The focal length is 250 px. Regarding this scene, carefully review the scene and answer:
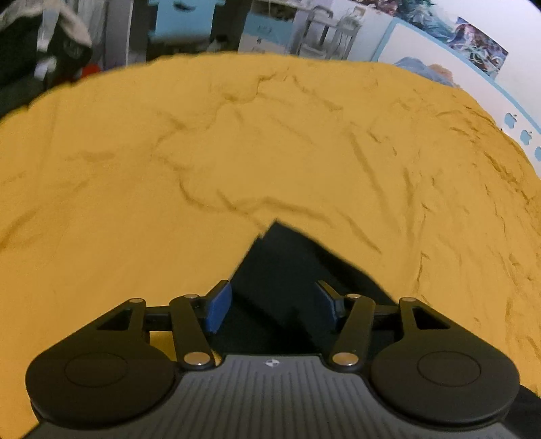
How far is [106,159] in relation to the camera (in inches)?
9.03

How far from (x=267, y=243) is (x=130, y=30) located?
2.008 m

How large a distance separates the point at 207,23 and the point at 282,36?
556 mm

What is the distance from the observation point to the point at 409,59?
1.086 m

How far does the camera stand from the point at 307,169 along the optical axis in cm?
33.4

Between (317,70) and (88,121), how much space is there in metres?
0.554

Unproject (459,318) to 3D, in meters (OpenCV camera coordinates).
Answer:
(0.256, 0.132, 0.264)

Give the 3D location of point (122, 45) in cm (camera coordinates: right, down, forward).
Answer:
(-113.1, -132.9, 128.0)

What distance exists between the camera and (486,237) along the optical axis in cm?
41.4

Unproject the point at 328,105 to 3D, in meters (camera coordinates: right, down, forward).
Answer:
(0.113, -0.250, 0.486)

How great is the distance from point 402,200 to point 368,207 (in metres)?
0.094

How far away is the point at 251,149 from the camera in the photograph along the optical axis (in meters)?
0.324

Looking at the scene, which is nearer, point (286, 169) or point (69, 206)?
point (69, 206)

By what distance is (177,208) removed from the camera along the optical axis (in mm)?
230

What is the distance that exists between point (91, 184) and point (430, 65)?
2.025 meters

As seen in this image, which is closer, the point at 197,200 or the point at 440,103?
the point at 197,200

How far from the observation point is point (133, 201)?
0.215 metres

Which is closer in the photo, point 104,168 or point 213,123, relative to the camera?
point 104,168

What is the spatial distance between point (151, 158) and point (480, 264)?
55.0cm

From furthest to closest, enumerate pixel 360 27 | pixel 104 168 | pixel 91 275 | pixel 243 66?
pixel 360 27 → pixel 243 66 → pixel 104 168 → pixel 91 275

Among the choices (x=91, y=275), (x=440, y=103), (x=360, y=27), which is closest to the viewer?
(x=91, y=275)

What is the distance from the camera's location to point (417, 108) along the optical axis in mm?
825

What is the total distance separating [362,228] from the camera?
30.0 centimetres
